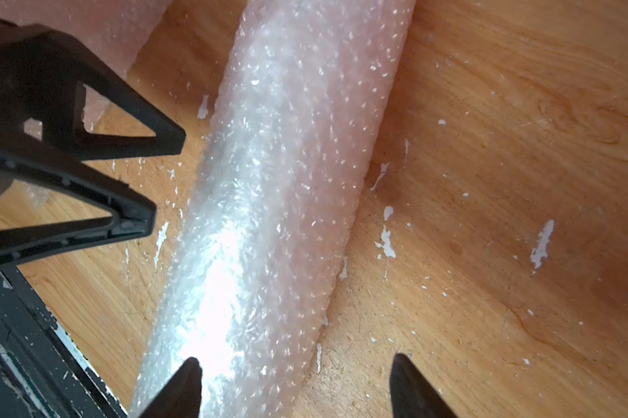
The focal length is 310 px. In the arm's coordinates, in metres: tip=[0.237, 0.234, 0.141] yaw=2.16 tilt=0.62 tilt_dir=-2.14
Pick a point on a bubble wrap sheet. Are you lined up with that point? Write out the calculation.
Bubble wrap sheet: at (314, 58)
Going straight down, the gripper lands at: (348, 292)
Gap right in the picture ≈ -0.005 m
Gap up in the picture ≈ 0.116 m
Picture right, in the arm's axes = (cos(yaw), sin(yaw)) = (cos(2.16), sin(2.16)) = (-0.556, 0.831)
Picture up, in the arm's axes = (-sin(yaw), cos(yaw)) = (-0.831, -0.556)
Move = gap right * picture right + gap up * picture up = -0.005 * (-0.556, 0.831) + 0.116 * (-0.831, -0.556) = (-0.094, -0.069) m
New position = tip + move = (0.237, 0.234) + (-0.094, -0.069) = (0.143, 0.165) m
Length of the move = sqrt((-0.094)^2 + (-0.069)^2) = 0.117 m
Lined up (within 0.02 m)? 0.117 >= 0.02, so no
